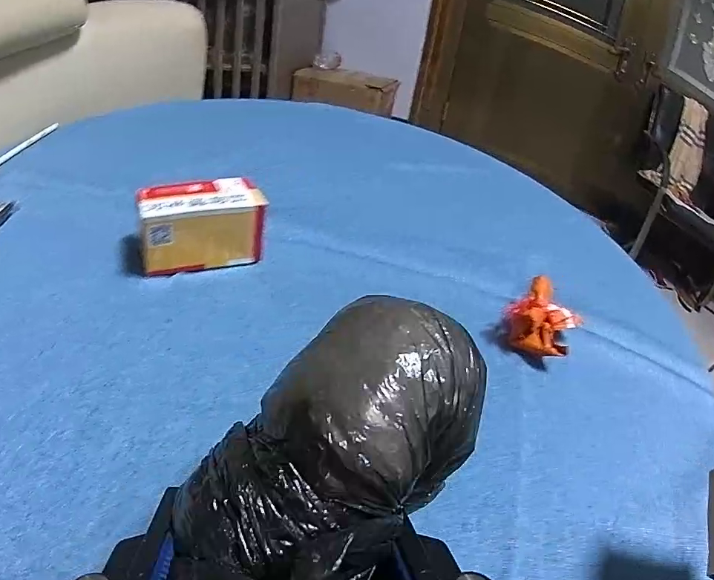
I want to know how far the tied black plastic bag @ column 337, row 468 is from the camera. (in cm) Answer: Approximately 8.2 cm.
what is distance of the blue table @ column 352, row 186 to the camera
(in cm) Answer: Depth: 45.1 cm.
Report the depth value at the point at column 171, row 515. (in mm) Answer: Close to 88 mm.
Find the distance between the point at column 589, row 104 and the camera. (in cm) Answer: 218.8 cm or so.
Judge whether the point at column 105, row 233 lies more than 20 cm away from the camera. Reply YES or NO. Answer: YES
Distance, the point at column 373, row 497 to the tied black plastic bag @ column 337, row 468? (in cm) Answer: Around 1.0 cm, point to point.
